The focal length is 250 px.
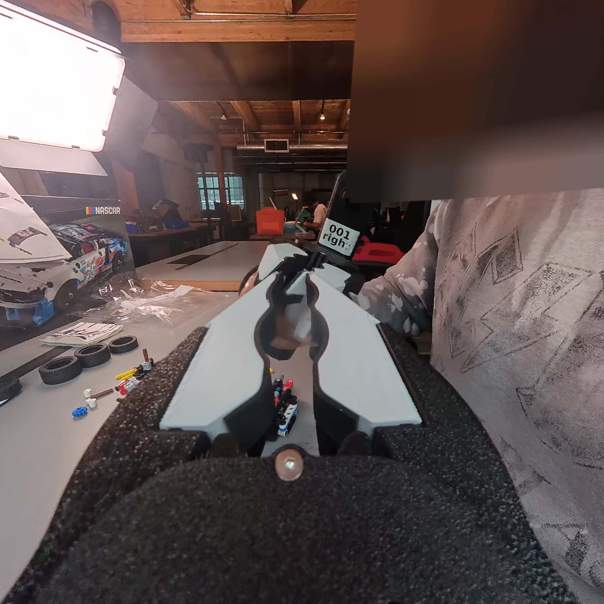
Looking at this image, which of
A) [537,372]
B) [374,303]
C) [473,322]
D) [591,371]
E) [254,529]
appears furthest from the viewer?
[374,303]

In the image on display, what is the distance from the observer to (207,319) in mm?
579

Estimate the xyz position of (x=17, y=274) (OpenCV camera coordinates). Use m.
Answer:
(-0.519, -0.050, 0.463)

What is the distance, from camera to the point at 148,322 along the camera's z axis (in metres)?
0.561

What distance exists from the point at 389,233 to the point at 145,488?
17.210ft

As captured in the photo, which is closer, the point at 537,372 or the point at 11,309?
the point at 537,372

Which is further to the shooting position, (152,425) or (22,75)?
(22,75)

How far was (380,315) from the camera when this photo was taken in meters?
0.426

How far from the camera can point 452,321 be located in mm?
277

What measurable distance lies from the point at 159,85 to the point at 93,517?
16.304 ft

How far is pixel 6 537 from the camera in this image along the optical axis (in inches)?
7.50

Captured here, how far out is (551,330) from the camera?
0.556 feet

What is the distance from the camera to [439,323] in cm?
31.5

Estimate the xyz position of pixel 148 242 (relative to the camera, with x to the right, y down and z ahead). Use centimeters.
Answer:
(-188.2, -73.7, 311.6)

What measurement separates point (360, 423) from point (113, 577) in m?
0.052

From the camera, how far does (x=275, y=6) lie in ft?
9.910

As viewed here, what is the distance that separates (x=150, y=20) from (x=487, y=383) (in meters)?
4.945
